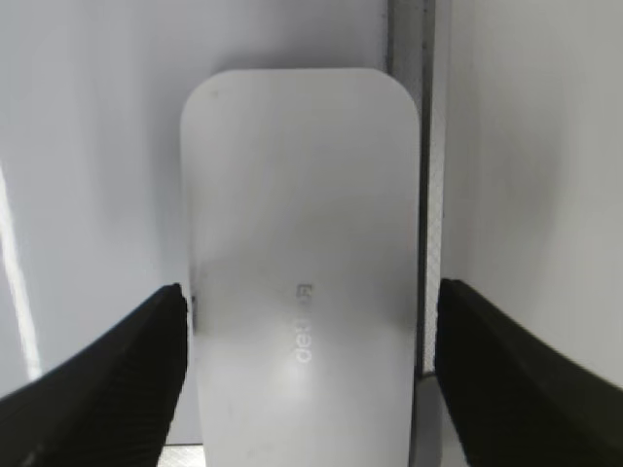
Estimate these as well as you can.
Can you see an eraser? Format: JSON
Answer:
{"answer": true}
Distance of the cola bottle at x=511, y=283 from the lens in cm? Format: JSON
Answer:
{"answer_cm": null}
